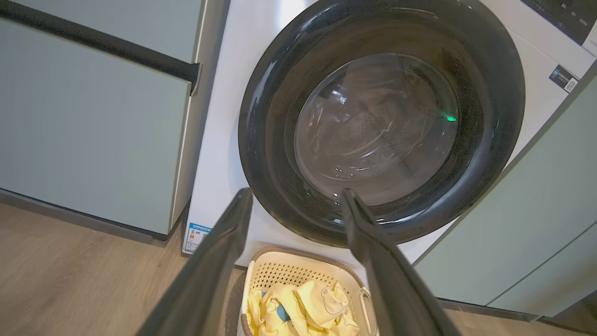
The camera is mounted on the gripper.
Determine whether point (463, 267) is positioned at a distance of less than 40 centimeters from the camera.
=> no
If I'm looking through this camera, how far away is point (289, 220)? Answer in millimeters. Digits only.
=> 465
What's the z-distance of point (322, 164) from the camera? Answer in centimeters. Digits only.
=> 45.8
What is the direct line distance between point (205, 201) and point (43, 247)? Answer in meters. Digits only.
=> 0.422
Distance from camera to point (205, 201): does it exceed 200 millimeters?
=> yes
